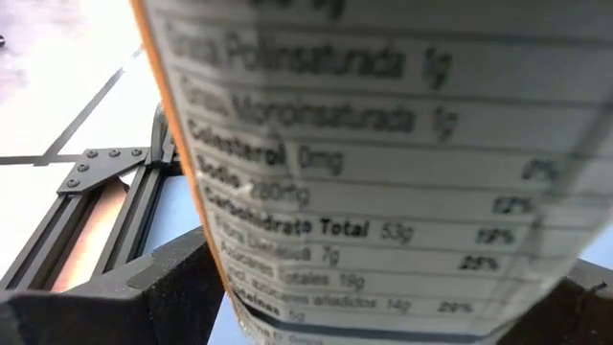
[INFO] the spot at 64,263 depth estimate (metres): 0.23
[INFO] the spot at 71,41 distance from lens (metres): 2.64
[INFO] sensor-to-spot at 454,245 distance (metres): 0.05
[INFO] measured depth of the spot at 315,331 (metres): 0.07
